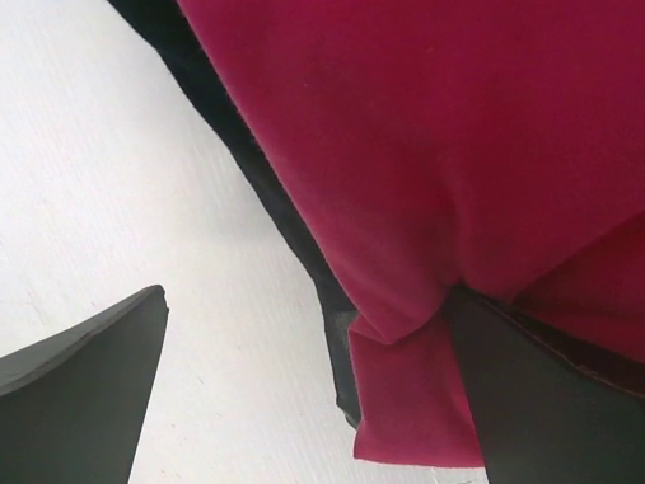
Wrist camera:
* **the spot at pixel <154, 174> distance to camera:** 20.4 cm
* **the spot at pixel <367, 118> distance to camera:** 11.3 cm
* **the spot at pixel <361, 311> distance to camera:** 13.6 cm
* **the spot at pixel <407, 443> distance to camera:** 15.0 cm
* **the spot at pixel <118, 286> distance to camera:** 24.5 cm
